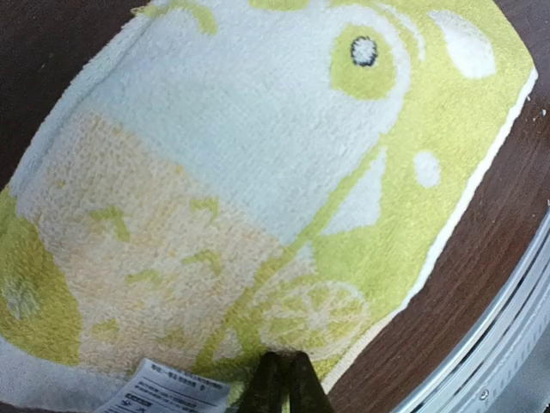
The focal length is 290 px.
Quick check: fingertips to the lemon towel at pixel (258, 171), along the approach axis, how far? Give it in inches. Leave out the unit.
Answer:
0.4
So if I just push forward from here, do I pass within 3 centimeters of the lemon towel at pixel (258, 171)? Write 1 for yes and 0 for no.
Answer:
0
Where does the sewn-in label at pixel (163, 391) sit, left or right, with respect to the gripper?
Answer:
left
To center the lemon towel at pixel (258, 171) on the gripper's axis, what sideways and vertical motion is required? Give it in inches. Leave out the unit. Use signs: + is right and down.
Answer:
[-0.3, -2.6]
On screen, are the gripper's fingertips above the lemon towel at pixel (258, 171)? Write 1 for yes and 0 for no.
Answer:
0
